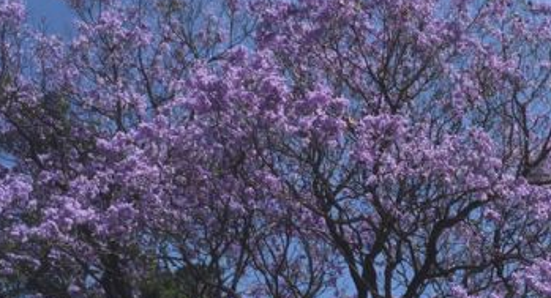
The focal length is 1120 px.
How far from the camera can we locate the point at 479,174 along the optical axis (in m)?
12.1

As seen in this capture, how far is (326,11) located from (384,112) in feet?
4.51

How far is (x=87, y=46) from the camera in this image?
16391mm

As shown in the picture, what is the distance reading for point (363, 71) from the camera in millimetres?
13612

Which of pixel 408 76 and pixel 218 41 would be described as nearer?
pixel 408 76

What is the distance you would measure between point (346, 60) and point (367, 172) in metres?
2.07

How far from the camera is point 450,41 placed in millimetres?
13342

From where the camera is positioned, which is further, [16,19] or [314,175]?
[16,19]

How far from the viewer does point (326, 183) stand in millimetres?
12358

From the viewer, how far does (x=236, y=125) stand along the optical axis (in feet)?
39.8

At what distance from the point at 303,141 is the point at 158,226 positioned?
205 centimetres

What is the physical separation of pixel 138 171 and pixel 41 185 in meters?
2.71

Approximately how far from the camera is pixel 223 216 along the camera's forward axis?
1277 cm

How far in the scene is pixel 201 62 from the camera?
15743 millimetres

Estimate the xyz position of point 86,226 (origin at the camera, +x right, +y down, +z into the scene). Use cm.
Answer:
(-216, 88, 1299)

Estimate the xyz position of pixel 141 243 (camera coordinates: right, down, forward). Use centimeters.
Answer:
(-158, 112, 1341)

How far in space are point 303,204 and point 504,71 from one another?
330 centimetres

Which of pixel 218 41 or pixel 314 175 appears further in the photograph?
pixel 218 41

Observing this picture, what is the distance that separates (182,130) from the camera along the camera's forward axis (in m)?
12.6

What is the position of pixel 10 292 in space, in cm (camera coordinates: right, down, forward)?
(-356, 193, 1540)

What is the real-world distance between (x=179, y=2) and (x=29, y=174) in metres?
3.27
